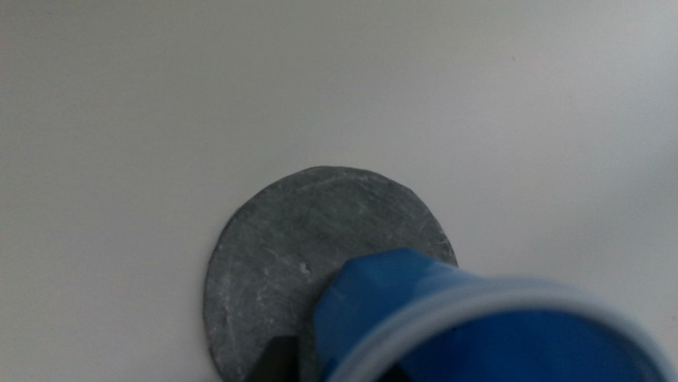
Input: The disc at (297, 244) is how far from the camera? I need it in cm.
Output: 17.5cm
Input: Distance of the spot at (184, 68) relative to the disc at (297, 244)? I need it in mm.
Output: 72mm
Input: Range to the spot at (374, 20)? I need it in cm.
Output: 18.3cm
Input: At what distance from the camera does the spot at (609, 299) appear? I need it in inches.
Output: 7.8in
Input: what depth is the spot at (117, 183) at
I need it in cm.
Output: 15.7cm
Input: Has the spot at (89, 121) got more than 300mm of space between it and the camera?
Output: no
